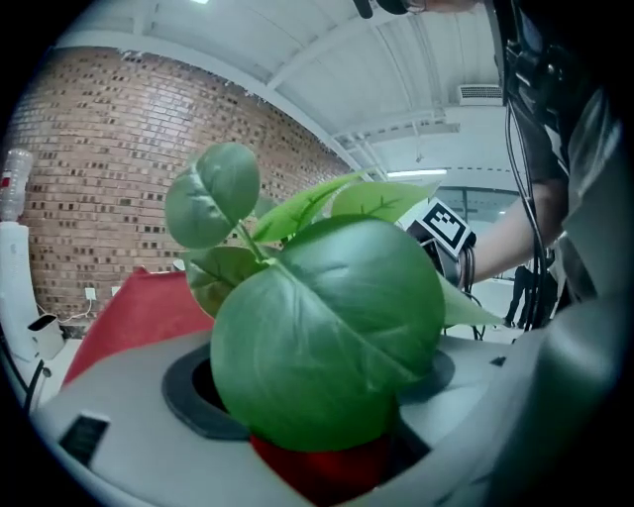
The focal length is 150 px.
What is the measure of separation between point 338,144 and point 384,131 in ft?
3.304

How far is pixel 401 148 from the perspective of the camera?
2730mm

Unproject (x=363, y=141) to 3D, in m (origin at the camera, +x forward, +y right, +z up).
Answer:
(2.442, 0.849, 2.126)

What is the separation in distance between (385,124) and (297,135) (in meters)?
1.502

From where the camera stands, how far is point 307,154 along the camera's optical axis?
2.117 metres

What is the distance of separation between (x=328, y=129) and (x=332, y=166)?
0.871 metres

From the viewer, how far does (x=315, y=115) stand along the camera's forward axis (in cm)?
218.2

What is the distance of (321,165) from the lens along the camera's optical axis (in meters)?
2.391

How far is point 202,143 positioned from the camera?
3.414 ft

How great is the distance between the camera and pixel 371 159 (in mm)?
3054

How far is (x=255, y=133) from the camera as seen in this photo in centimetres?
143.2

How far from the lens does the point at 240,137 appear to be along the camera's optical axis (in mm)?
1312

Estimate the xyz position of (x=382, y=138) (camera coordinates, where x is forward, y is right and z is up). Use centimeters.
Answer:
(244.7, 127.8, 227.2)
